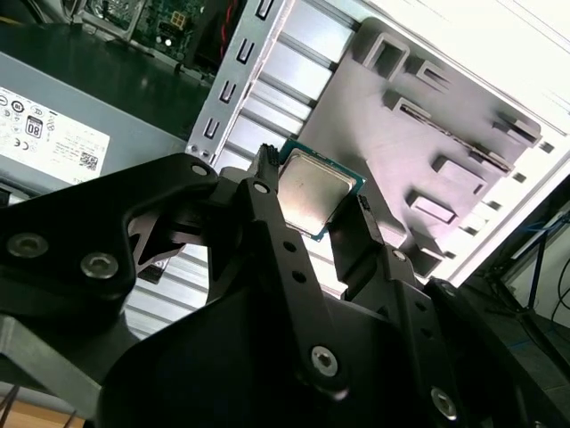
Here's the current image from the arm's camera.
Calculate the distance from pixel column 93, row 78 to the cpu seen at column 313, row 197. A rough figure will do. Spell it out.
Seventeen centimetres.
Determine the distance from pixel column 238, row 241 to pixel column 81, row 32. A rough figure will do. Spell it out.
Twenty-eight centimetres.
So how far away from us is pixel column 238, row 241 in this picture? A rough figure will do. Spell it out.
Ten centimetres.
What is the true 3D distance from pixel column 225, row 168 to pixel column 93, row 14? A rough figure will do. Spell it out.
Twenty-seven centimetres.
I'd like the distance from the camera to the cpu seen at column 313, row 197. A rough figure will do. Spell it out.
Fifteen centimetres.
Work out which of pixel column 225, row 168 and pixel column 81, row 32 is closer to the camera.
Pixel column 225, row 168.
How far does the camera sit from pixel column 518, row 284? A rough figure will do. Spell it out.
One hundred thirty-four centimetres.
